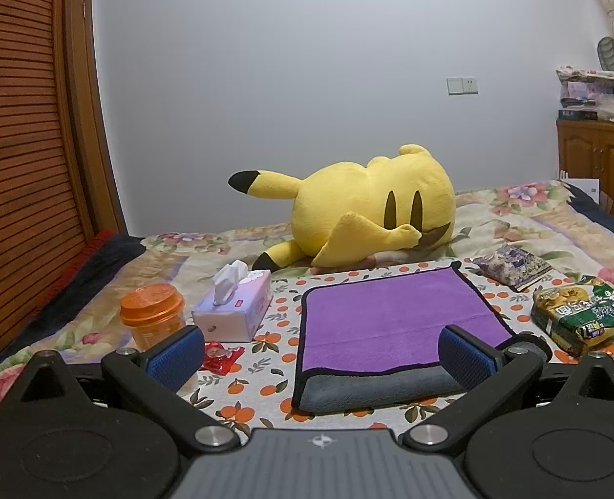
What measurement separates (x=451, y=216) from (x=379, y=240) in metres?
0.197

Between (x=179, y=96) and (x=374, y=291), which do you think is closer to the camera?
(x=374, y=291)

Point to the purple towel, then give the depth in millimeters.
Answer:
(394, 316), 538 millimeters

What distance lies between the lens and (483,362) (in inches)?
3.93

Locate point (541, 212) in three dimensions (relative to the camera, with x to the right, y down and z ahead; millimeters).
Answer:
(701, -110, 922)

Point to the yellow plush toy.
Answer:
[365, 209]

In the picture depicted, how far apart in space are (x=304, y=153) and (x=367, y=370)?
5.042 feet

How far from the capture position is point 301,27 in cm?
160.8

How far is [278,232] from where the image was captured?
1.136m

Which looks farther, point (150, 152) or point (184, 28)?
point (150, 152)

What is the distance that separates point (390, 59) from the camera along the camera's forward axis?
5.360ft

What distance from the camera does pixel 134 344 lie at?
1.875 feet

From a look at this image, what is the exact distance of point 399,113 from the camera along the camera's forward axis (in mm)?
1722

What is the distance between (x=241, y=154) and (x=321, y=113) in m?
0.465

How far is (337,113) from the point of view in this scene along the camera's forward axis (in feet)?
5.729

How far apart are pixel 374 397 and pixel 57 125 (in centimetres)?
102.0

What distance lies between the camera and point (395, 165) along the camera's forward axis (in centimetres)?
81.0

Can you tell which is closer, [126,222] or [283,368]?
[283,368]

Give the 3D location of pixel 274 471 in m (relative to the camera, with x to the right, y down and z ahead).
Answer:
(-0.006, 0.036, 0.052)

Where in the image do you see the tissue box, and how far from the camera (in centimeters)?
(235, 309), 52.8 centimeters
